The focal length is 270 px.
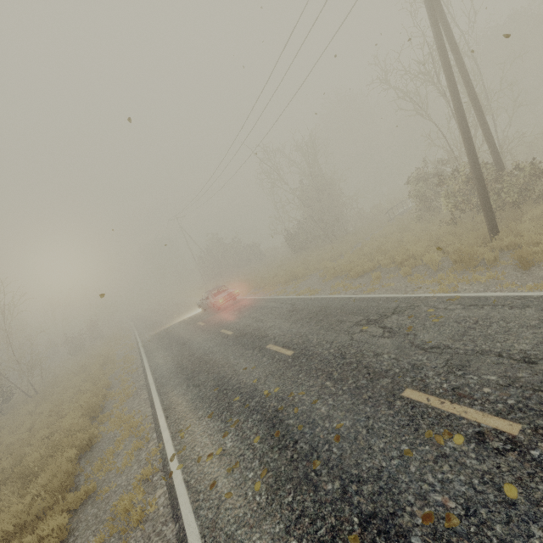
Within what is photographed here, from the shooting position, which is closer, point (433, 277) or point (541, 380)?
point (541, 380)

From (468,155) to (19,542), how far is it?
50.2 ft

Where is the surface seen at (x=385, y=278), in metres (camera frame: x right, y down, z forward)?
(4.50, 0.28, 10.71)

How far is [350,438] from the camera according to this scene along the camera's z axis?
13.5 feet

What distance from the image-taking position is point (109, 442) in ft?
26.6

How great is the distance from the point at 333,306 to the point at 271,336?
2476 mm

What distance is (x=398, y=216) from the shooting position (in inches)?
829

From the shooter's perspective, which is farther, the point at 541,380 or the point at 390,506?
the point at 541,380

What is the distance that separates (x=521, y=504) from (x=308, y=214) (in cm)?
2329

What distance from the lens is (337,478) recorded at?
11.9ft

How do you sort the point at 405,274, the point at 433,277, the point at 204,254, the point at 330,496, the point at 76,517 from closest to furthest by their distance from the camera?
the point at 330,496 → the point at 76,517 → the point at 433,277 → the point at 405,274 → the point at 204,254

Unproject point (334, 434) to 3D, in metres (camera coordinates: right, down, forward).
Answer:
(1.00, 2.59, 4.30)

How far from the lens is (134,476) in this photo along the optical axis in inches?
238

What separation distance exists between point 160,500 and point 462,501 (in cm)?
493

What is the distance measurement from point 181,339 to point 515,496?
48.3ft

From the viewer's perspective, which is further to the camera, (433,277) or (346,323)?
(433,277)

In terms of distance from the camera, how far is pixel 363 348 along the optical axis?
6.24 meters

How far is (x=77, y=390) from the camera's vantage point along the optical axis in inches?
606

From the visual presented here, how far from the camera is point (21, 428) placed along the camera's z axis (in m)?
12.6

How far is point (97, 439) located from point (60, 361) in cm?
3213

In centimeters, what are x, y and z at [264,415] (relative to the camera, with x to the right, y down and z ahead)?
(-15, 297, 560)

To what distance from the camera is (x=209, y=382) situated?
834cm

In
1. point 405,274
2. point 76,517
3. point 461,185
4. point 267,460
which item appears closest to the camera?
point 267,460
